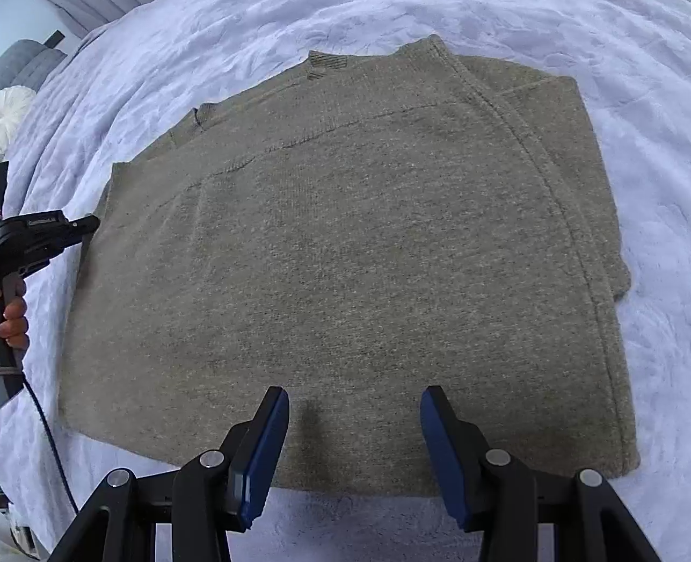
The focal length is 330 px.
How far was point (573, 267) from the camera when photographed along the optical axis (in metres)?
0.13

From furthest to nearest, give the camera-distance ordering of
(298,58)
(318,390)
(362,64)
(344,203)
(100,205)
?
(100,205) > (298,58) > (362,64) > (344,203) > (318,390)

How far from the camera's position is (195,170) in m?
0.24

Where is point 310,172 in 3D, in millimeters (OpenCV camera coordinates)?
(-21, -66, 192)

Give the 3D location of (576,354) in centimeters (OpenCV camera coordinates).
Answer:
(10.2, 3.0, 11.6)

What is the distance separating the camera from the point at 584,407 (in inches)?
4.20

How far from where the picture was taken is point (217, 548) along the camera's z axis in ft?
0.15

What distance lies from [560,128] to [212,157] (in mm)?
249

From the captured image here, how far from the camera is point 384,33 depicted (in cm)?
21.8

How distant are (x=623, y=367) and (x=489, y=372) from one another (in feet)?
0.22

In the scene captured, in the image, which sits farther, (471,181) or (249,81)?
(249,81)

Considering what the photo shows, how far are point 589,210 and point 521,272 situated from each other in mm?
57

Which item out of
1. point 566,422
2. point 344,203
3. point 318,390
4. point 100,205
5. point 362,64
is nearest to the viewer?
point 566,422

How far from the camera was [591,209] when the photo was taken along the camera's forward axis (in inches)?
5.25

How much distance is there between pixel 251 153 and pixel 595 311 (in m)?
0.23

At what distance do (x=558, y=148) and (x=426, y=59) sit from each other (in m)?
0.12

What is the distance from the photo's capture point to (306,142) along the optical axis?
0.665ft

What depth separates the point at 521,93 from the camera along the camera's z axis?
0.17 meters

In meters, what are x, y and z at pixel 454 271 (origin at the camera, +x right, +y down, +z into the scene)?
(0.050, -0.005, 0.146)

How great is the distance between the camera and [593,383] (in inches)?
4.29

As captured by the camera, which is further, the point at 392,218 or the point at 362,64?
the point at 362,64

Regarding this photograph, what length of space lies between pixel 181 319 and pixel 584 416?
223 millimetres

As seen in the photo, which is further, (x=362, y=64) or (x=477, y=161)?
(x=362, y=64)
